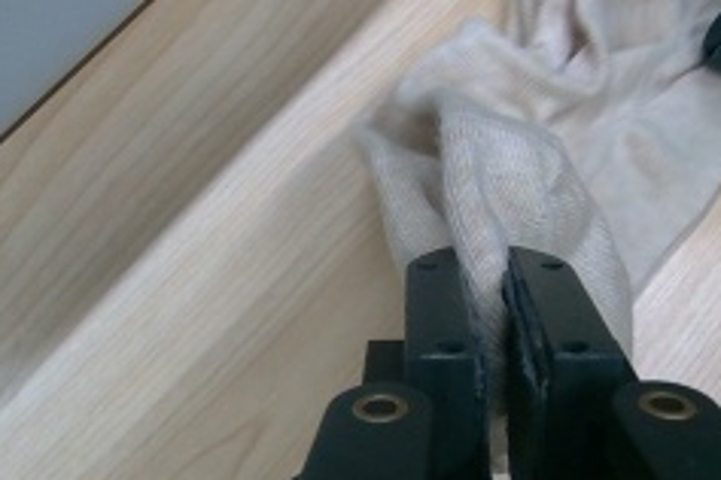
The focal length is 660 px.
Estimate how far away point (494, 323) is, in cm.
10.5
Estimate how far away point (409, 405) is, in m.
0.07
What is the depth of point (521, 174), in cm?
12.8
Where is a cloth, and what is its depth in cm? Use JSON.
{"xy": [485, 159], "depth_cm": 12.7}
